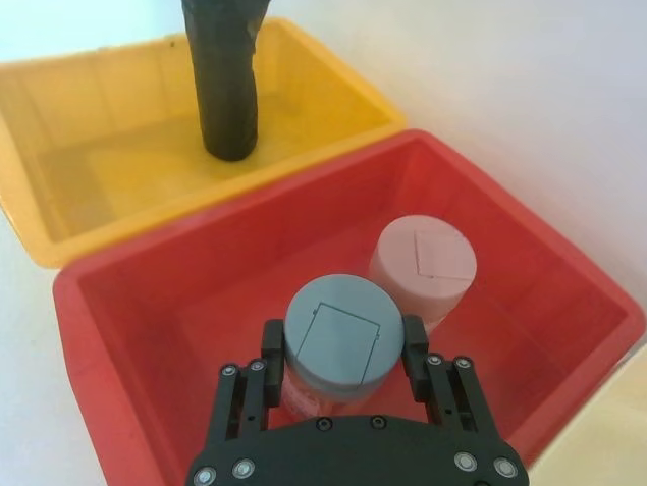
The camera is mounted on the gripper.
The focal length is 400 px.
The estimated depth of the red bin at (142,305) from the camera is 219 mm.
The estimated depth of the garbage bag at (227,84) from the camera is 276 mm.
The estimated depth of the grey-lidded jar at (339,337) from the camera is 165 mm.
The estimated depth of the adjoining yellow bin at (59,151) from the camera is 310 mm.
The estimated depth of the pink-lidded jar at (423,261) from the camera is 192 mm.
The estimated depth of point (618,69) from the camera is 217 mm.
